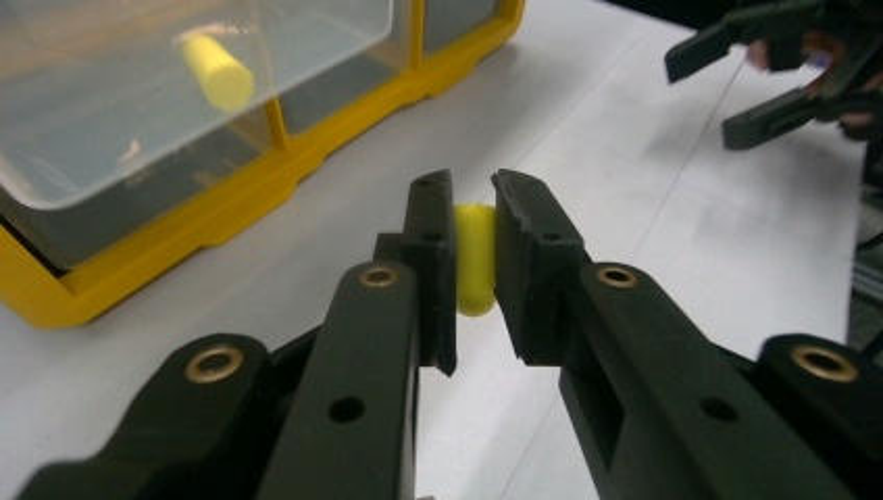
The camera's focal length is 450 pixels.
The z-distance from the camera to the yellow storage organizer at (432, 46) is 328 mm.
